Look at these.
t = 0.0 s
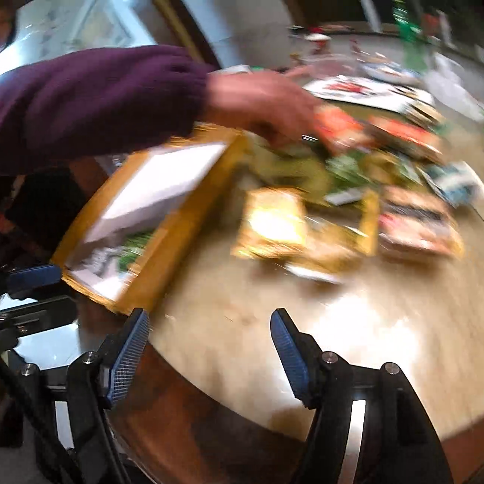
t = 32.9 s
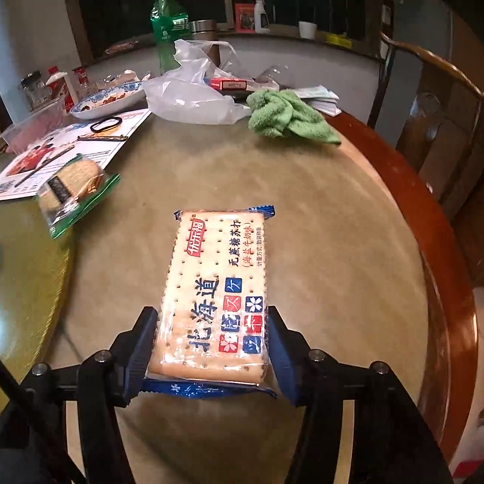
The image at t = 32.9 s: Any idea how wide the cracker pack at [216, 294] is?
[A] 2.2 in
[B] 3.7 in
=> [A] 2.2 in
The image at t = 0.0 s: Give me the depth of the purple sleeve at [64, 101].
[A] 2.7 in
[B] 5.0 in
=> [B] 5.0 in
